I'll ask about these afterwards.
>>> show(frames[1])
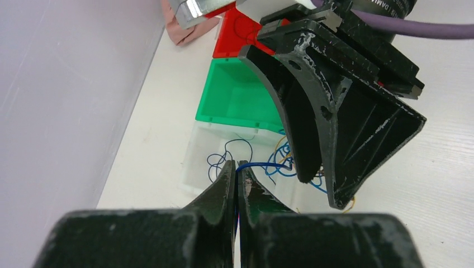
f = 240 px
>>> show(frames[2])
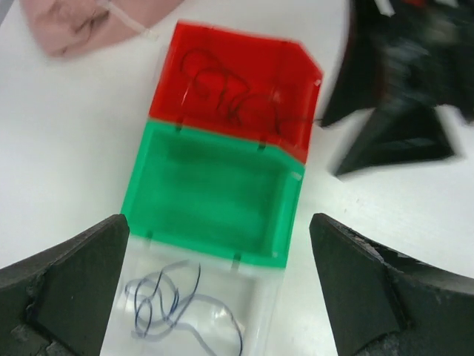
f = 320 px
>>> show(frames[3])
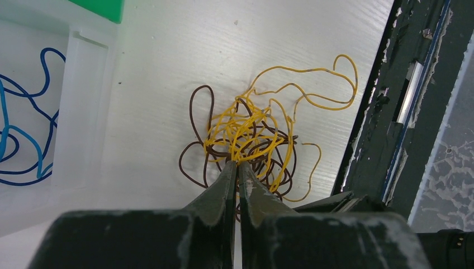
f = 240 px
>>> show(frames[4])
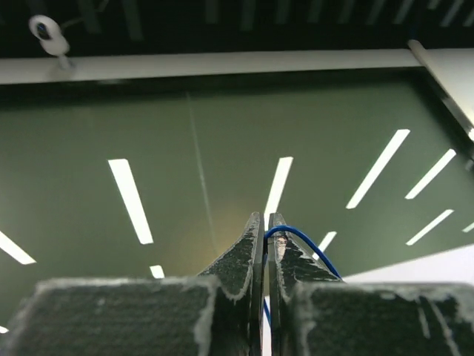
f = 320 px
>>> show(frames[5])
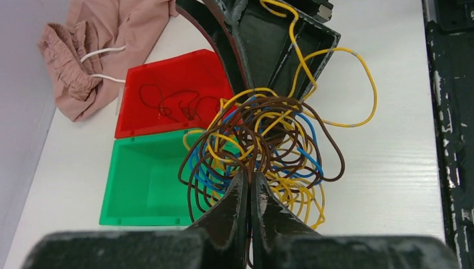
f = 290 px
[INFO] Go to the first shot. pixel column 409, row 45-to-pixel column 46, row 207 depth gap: 6.9 inches
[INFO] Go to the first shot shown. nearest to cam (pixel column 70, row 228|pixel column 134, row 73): pixel column 70, row 228
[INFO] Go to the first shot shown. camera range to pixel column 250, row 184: 4.0 inches
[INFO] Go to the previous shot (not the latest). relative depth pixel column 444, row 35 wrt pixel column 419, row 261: 16.3 inches
